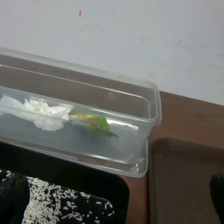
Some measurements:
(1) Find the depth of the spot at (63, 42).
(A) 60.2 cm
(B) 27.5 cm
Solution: (A)
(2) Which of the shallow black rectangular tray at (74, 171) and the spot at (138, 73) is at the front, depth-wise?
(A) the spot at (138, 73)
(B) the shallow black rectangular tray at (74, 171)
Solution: (B)
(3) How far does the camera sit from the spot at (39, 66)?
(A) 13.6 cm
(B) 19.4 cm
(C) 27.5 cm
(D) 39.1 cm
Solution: (D)
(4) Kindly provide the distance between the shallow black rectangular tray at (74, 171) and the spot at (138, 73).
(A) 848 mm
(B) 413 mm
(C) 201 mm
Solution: (B)
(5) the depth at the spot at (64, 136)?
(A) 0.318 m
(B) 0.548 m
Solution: (A)
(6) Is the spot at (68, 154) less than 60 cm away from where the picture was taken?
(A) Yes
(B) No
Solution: (A)
